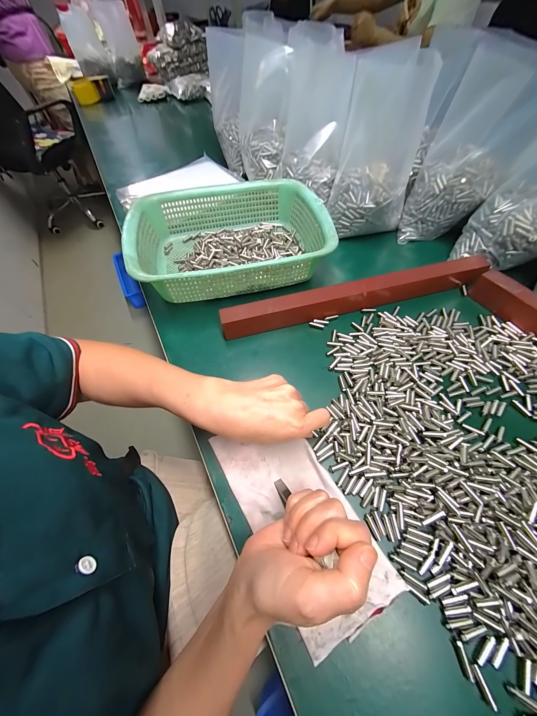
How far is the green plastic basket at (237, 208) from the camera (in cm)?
40.4
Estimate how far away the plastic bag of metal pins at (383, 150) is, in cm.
40.7
